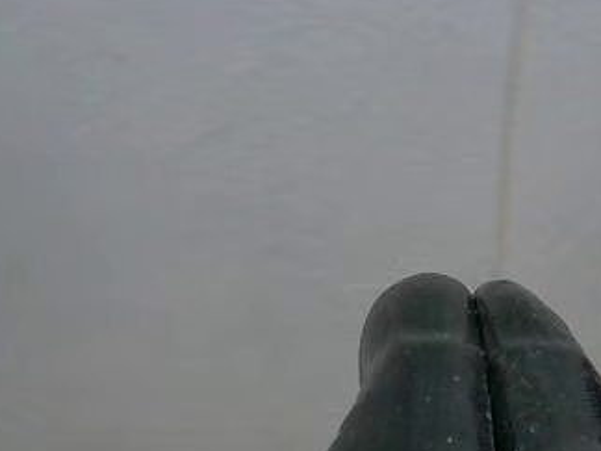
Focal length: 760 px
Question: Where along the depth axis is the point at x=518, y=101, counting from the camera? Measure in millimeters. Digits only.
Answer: 541

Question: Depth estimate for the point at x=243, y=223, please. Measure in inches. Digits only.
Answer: 23.3

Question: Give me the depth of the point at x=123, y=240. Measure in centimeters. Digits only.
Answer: 59.9

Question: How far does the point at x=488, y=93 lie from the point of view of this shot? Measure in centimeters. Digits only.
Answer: 53.9

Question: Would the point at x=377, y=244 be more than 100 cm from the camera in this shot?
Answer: No

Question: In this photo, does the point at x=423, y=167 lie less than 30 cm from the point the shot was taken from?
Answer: No

